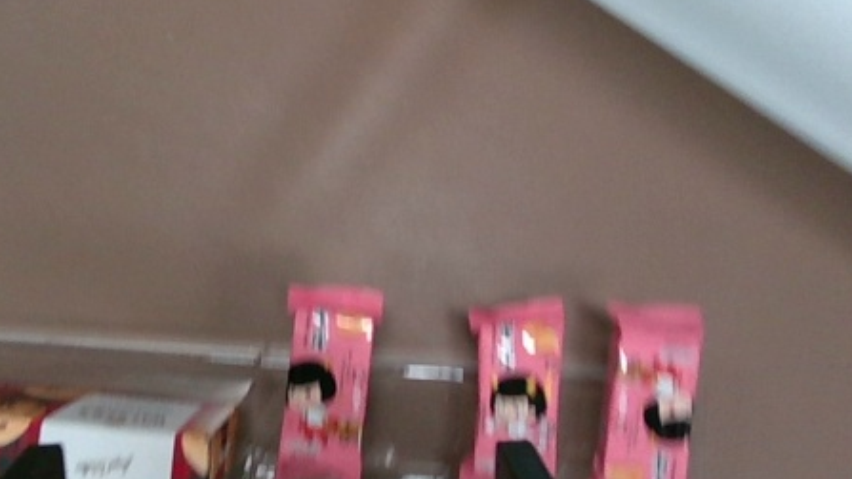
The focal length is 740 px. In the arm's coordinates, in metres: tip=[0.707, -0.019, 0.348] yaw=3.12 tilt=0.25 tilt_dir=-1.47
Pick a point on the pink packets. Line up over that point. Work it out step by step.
Pink packets: pixel (330, 390)
Spot straight below the gripper: (338, 345)
Error right in the picture ≈ -0.004 m
Error up in the picture ≈ -0.026 m
Picture right, in the arm's axes = (cos(yaw), sin(yaw)) = (cos(3.12), sin(3.12)) = (-1.000, 0.022)
Picture up, in the arm's axes = (-sin(yaw), cos(yaw)) = (-0.022, -1.000)
Move = error right × picture right + error up × picture up = -0.004 × (-1.000, 0.022) + (-0.026) × (-0.022, -1.000) = (0.005, 0.026) m
Target = tip + move = (0.707, -0.019) + (0.005, 0.026) = (0.712, 0.007) m
Length of the move = √(0.005² + 0.026²) = 0.026 m
Lined up before moving (within 0.02 m)? 0.026 ≥ 0.02, so no
